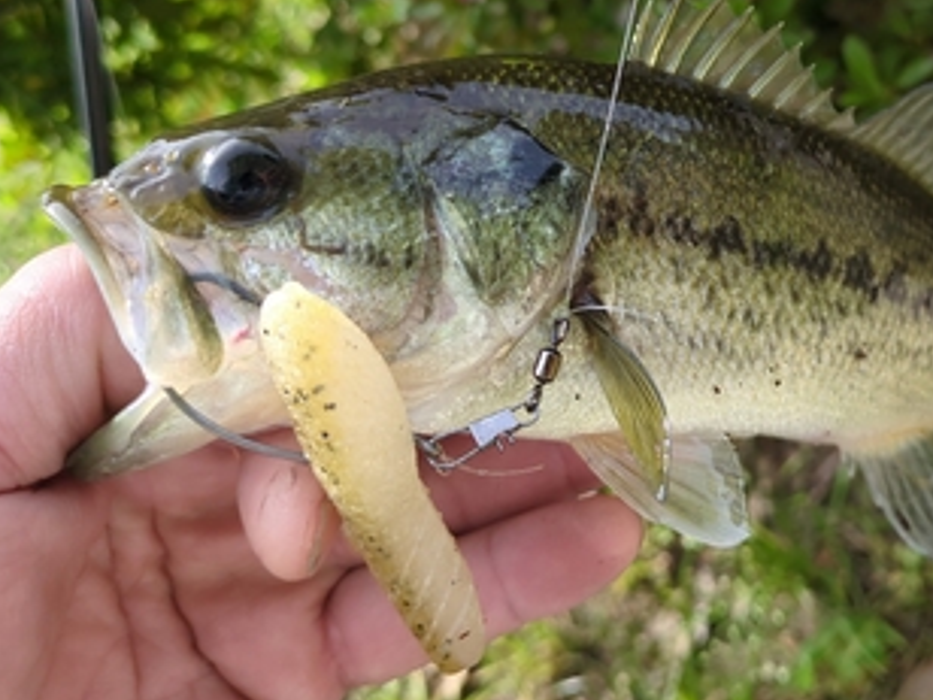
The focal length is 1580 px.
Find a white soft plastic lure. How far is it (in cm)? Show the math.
Position in the image: (371, 468)
Endpoints: (283, 289), (468, 668)
Apparent size = sqrt((468 - 283)^2 + (668 - 289)^2) = 422 px
Actual size: about 8.0 cm
Distance = focal length * actual size / apparent size = 1580 * 8.0 / 422 = 30.0 cm
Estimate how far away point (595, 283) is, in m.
0.345
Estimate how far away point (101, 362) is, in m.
0.371
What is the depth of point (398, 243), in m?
0.330
